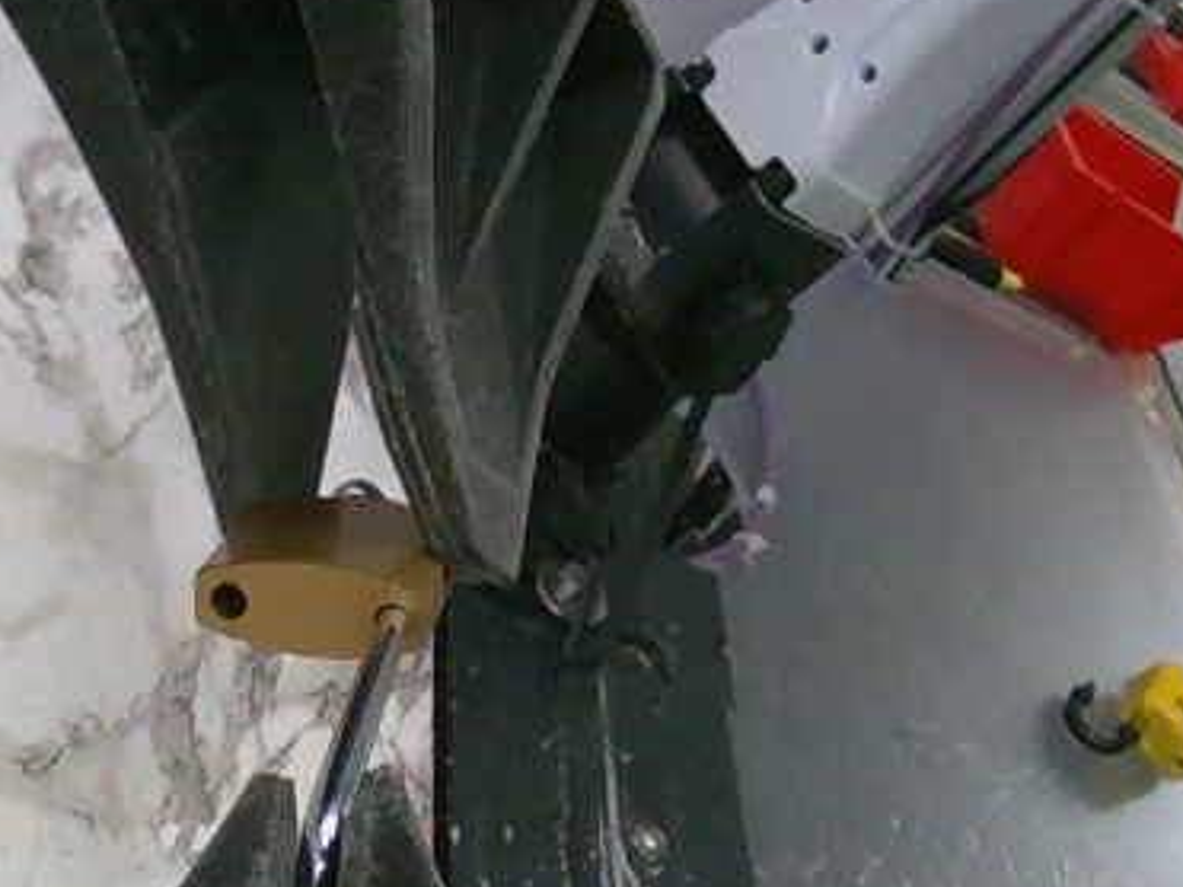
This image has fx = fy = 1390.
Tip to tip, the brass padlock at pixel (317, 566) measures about 1.2 inches.
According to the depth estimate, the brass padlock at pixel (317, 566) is 6.7 inches from the camera.
